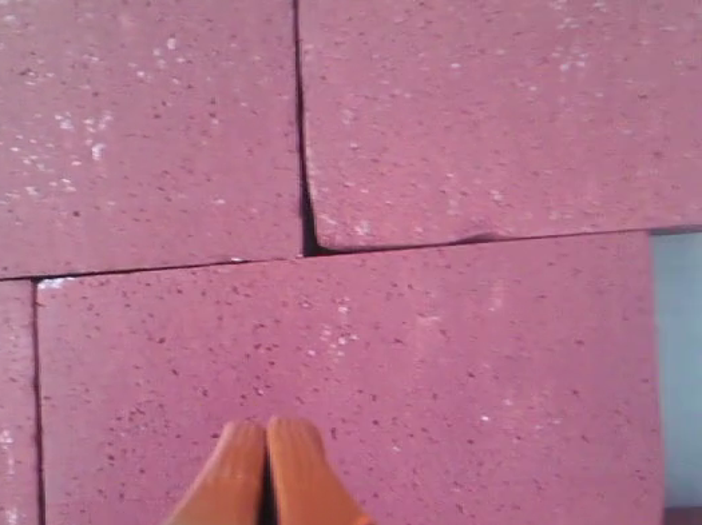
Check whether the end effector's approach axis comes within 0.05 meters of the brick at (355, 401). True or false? false
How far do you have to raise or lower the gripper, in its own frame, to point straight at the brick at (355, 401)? It's 2.2 inches down.
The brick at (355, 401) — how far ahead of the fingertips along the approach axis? Estimated 4.8 inches.
